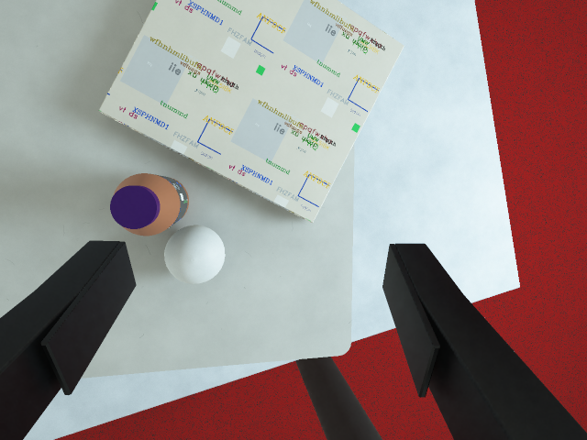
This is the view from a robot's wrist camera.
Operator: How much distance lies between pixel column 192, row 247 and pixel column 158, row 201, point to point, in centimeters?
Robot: 7.6 centimeters
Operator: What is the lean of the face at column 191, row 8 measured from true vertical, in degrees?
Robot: 90 deg
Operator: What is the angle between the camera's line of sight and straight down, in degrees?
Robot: 12 deg
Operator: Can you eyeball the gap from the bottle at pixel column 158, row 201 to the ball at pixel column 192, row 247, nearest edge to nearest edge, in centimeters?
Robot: 0.7 centimeters
